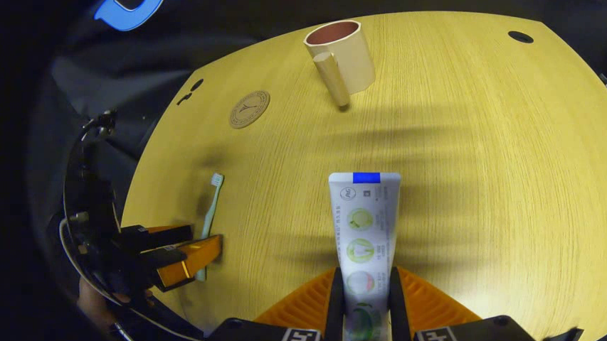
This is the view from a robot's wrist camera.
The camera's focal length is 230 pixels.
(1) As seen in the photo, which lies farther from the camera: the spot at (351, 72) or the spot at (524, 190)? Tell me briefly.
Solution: I think the spot at (351, 72).
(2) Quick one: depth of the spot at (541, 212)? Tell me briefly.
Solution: The depth is 5.0 inches.
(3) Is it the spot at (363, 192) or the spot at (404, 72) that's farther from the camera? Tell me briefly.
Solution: The spot at (404, 72), it's more distant.
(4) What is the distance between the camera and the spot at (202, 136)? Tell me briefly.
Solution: Depth: 17.4 inches.
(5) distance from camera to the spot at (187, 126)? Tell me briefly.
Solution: Around 20.0 inches.
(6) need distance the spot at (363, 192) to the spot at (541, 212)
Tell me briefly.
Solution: They're about 7.9 inches apart.
